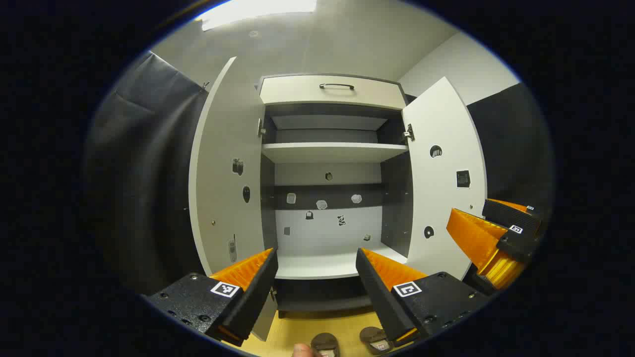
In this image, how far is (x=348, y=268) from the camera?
17.33 inches

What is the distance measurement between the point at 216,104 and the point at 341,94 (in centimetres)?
38.0

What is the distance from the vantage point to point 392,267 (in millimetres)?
95

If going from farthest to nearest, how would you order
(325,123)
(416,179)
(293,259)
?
(325,123)
(293,259)
(416,179)

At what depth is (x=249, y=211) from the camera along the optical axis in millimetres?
338

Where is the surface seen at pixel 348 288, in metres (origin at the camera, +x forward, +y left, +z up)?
(0.502, -0.124, -0.502)

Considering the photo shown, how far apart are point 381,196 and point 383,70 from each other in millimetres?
1641

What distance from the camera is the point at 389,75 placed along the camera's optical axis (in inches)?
51.51

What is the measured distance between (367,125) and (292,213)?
0.539 meters

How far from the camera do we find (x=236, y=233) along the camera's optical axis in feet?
0.854

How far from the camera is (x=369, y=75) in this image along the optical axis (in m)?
1.359

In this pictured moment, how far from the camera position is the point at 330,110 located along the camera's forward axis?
1.576 feet

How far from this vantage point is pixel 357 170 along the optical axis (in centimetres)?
67.7

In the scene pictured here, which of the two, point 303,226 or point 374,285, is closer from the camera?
point 374,285

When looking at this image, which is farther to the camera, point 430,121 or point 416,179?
point 416,179

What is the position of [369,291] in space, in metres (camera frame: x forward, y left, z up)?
(0.086, -0.038, -0.094)

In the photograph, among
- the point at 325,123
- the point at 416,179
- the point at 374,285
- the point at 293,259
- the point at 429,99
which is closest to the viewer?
the point at 374,285

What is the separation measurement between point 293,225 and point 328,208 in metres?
0.171

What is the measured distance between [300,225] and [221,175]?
0.498m

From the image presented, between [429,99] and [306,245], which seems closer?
[429,99]

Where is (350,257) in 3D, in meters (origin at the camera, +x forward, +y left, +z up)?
(0.546, -0.128, -0.336)

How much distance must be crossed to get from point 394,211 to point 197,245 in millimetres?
607

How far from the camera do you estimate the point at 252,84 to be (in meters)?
0.308
